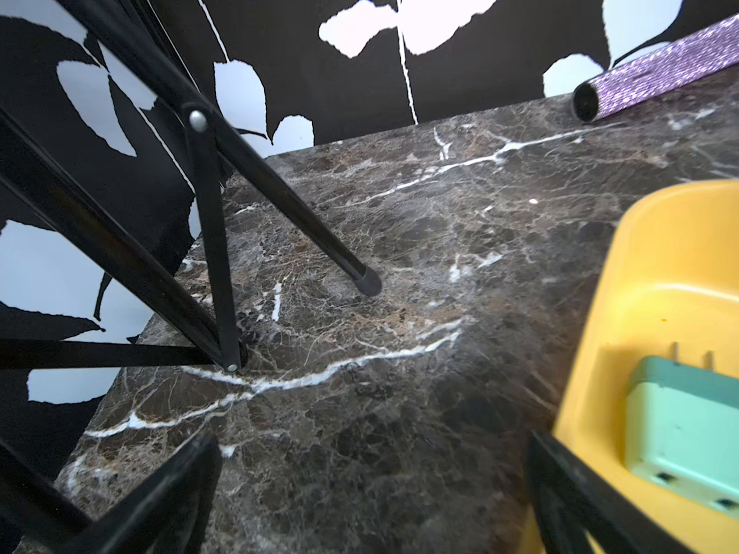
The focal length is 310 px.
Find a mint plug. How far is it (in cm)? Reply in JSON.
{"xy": [698, 432], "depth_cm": 13.4}
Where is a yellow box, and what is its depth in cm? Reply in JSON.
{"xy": [698, 241], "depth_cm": 17.5}
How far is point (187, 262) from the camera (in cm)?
32.9
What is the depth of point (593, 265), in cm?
21.5
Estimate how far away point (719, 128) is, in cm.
26.6
